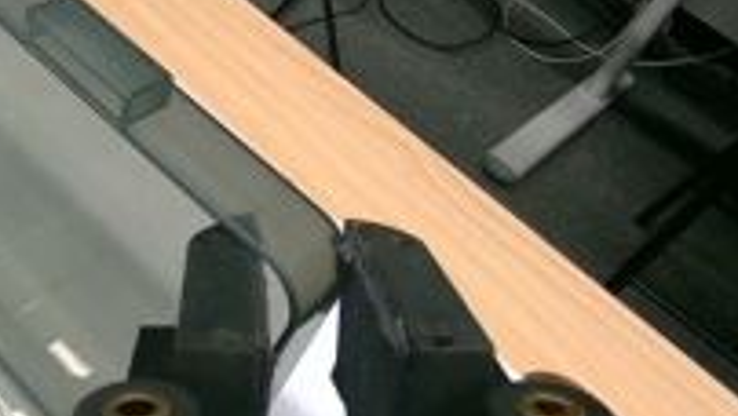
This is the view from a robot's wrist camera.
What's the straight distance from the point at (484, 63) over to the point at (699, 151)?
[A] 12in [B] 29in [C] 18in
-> C
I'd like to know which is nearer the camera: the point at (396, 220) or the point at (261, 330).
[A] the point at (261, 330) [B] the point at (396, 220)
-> A
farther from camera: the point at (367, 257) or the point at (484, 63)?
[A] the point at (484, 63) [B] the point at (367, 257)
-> A
